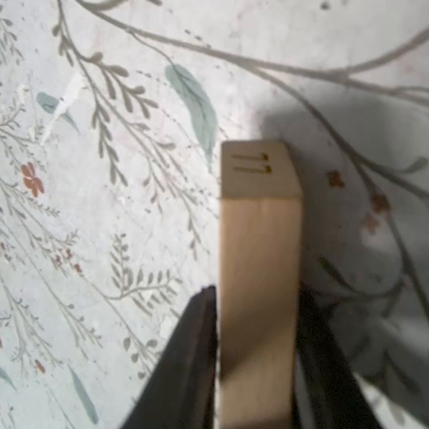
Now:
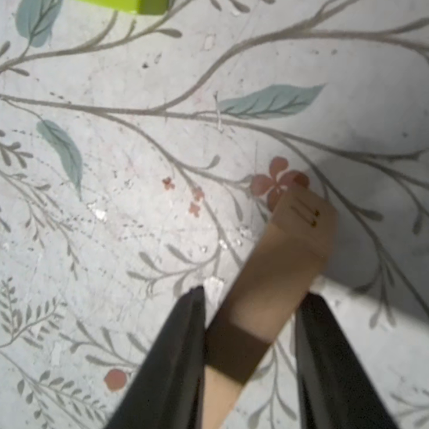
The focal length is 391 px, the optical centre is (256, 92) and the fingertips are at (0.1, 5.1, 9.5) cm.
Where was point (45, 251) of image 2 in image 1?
[162, 218]
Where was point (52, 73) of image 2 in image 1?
[190, 4]
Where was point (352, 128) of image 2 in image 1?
out of view
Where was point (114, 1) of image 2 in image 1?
out of view
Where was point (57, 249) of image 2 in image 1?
[176, 219]
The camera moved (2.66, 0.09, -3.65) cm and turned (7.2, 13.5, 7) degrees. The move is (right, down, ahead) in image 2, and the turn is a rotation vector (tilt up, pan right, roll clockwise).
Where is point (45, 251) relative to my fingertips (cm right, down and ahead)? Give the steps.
Same point in image 1: (162, 218)
Lens distortion: small
Without the rotation = (162, 218) rotated by (-7.2, -13.5, -7) degrees = (71, 308)
Disparity in y = 308 - 251 = 57 px
Pixels from centre = 308 - 92 = 216 px
Depth = (focal length * move down - pixels from centre * move ahead) / disparity = (391 * 0.09 - 216 * (-3.65)) / 57 = (35.19 - (-788.4)) / 57 = 823.59 / 57 = 14.4 cm
Right of the camera ≈ -7.8 cm
Down from the camera ≈ 5.5 cm
Offset = (right, down, depth) - fingertips = (-7.8, 5.5, 14.4) - (0.1, 5.1, 9.5) = (-7.9, 0.4, 4.9) cm
Between the fingers? no
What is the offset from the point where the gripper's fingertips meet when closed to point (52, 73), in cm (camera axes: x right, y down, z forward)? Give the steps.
Same point in image 1: (190, 4)
Lens distortion: small
Without the rotation = (190, 4) rotated by (-7.2, -13.5, -7) degrees = (84, 65)
Disparity in x = 84 - 52 = 32 px
Pixels from centre = 84 - 256 = -172 px
Depth = (focal length * move right - pixels from centre * move ahead) / disparity = (391 * 2.66 - (-172) * (-3.65)) / 32 = (1040.06 - 627.8) / 32 = 412.26 / 32 = 12.9 cm
Right of the camera = (x - centre x) * depth / focal length = (52 - 256) * 12.9 / 391 = -6.7 cm
Down from the camera = (y - centre y) * depth / focal length = (73 - 92) * 12.9 / 391 = -0.6 cm
Offset = (right, down, depth) - fingertips = (-6.7, -0.6, 12.9) - (0.1, 5.1, 9.5) = (-6.8, -5.7, 3.4) cm
Between the fingers? no
